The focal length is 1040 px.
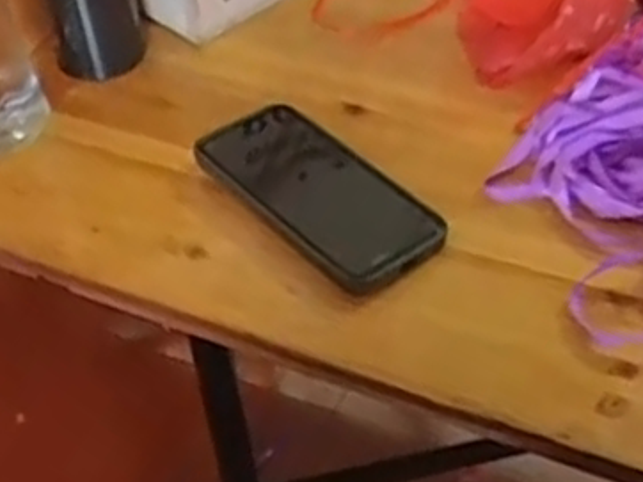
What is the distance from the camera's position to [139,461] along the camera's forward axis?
1.043 metres

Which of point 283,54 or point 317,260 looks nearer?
point 317,260

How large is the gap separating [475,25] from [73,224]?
0.321 meters

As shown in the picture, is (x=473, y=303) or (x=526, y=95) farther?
(x=526, y=95)

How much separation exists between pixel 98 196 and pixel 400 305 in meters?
0.215

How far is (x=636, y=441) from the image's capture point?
508 millimetres

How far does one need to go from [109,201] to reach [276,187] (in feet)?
0.907

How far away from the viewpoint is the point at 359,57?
29.21 inches

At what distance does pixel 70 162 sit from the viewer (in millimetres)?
699

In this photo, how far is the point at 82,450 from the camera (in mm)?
980

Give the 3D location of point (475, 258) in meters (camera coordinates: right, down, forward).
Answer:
(0.089, 0.010, 0.604)

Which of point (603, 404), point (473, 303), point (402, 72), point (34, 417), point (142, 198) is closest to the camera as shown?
point (603, 404)

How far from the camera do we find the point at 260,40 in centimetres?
76.3

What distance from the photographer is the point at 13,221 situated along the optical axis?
657 millimetres

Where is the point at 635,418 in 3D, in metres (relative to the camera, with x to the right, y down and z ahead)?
(0.156, 0.088, 0.516)

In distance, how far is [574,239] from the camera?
1.968 feet

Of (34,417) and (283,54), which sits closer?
(283,54)

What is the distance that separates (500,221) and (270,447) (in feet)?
2.743

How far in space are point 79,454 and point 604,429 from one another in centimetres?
60.0

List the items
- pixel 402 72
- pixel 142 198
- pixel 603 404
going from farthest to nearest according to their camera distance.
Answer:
pixel 402 72, pixel 142 198, pixel 603 404

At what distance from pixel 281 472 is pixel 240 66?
2.543ft

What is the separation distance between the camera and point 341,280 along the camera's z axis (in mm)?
591

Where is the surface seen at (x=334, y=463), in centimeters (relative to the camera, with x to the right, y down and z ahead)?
(1.8, 29.2, 138.0)
